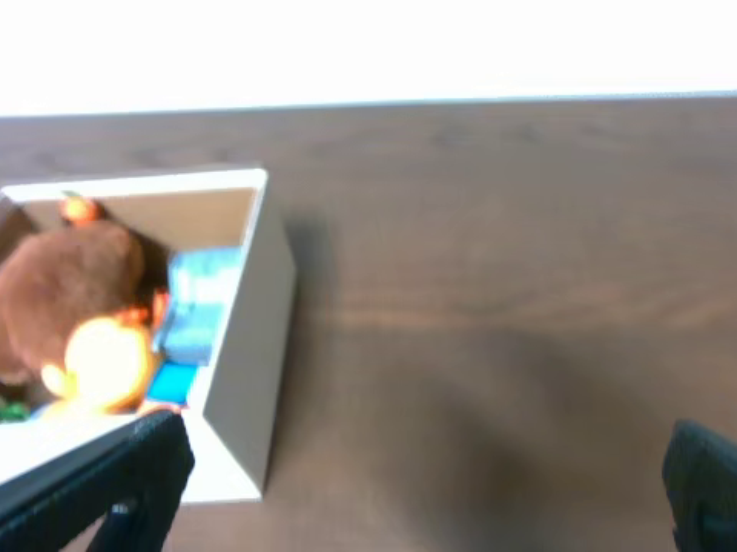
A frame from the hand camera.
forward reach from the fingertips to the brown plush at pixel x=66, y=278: 0.20 meters
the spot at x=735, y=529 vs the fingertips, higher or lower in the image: lower
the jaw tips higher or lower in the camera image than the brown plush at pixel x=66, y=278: lower
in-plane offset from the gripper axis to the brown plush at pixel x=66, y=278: 0.21 meters to the left, 0.06 meters down
